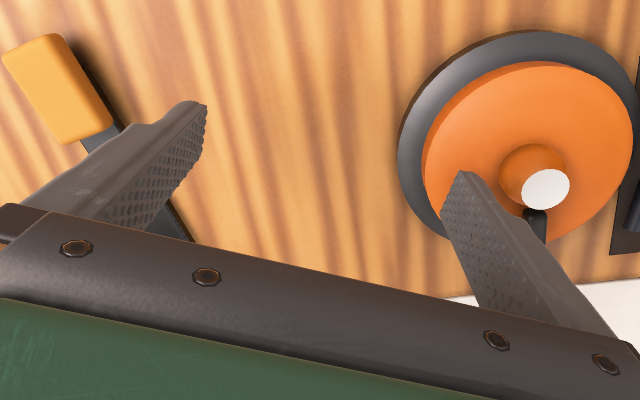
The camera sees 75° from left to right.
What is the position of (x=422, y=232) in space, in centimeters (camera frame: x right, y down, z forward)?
(6.3, 2.0, 25.6)

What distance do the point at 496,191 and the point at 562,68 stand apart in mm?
61

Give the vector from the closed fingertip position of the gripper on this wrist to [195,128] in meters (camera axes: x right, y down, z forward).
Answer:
(-0.052, -0.011, -0.023)

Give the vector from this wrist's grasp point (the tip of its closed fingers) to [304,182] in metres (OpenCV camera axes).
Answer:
(-0.013, 0.006, 0.060)

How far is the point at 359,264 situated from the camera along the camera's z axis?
0.271 metres

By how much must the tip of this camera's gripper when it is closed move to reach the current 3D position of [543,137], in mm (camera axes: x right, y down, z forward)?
(99, -12, 8)

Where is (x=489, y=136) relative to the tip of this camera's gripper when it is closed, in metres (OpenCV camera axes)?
(0.074, -0.013, 0.009)

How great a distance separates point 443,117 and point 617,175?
0.087 metres

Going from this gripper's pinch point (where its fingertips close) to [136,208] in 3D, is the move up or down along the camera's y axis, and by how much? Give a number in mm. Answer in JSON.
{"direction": "down", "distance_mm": 19}

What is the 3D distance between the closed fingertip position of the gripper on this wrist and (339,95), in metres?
0.052

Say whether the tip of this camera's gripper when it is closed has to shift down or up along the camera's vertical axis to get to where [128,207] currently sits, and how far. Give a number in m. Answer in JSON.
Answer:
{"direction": "down", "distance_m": 0.018}

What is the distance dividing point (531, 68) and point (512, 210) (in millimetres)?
69

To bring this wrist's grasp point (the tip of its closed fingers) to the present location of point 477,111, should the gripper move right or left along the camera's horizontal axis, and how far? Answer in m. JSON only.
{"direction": "right", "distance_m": 0.067}

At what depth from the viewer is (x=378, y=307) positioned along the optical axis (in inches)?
2.85

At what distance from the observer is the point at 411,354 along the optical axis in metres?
0.065

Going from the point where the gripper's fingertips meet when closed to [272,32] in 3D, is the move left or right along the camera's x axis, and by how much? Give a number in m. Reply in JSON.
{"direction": "left", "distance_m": 0.028}

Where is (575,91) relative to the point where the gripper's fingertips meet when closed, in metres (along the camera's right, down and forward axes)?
(0.107, -0.031, -0.002)

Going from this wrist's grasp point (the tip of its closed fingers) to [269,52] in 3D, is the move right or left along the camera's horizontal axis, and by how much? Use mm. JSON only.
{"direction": "left", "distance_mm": 30}

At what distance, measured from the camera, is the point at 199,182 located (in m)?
0.249

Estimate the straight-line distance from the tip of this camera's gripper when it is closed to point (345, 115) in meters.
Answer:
0.050
